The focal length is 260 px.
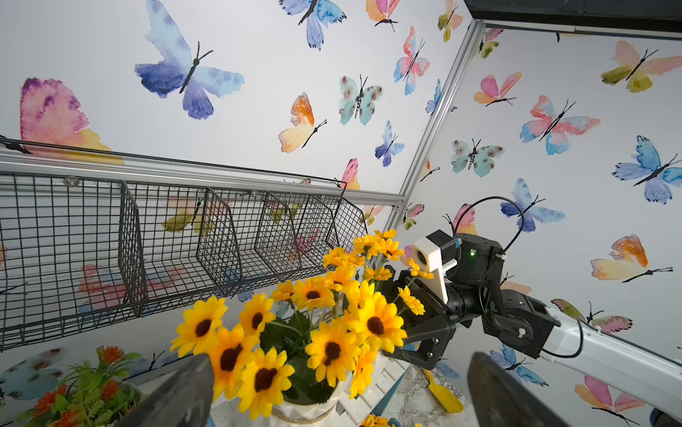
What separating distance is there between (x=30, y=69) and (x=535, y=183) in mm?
968

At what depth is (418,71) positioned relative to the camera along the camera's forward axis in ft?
2.384

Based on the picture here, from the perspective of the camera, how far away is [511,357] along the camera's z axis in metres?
0.749

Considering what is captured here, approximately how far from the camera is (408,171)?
36.54 inches

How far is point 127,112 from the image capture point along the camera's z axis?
33.7cm

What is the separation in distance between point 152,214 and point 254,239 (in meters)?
0.198

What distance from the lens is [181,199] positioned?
1.401ft

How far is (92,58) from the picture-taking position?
0.296 m

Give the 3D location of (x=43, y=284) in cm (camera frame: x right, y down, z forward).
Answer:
(-41.3, 9.2, 34.9)

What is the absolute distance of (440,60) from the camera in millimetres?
780

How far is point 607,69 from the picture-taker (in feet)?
2.047

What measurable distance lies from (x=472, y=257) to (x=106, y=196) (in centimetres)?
49.5

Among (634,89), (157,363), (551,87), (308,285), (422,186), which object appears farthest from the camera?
(422,186)

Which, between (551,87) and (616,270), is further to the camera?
(551,87)

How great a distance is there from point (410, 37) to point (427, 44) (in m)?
0.082

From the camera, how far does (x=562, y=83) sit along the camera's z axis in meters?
0.678

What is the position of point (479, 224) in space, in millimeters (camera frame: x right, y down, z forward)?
(428, 32, 808)

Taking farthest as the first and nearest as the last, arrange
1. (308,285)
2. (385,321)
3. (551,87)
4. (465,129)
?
(465,129)
(551,87)
(308,285)
(385,321)

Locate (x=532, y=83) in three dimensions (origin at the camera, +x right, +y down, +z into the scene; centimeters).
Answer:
(52.2, -33.3, 72.1)

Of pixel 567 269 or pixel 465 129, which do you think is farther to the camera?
pixel 465 129

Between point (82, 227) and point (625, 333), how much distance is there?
3.495 feet

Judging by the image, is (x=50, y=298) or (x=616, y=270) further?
(x=616, y=270)

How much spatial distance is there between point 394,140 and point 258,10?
0.500 m
